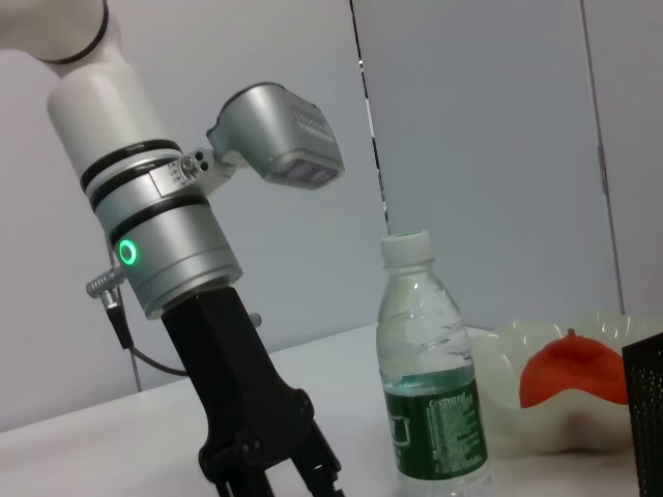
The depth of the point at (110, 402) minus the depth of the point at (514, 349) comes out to 205 millimetres.
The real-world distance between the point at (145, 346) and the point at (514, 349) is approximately 496 millimetres.
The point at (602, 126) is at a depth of 602 millimetres.
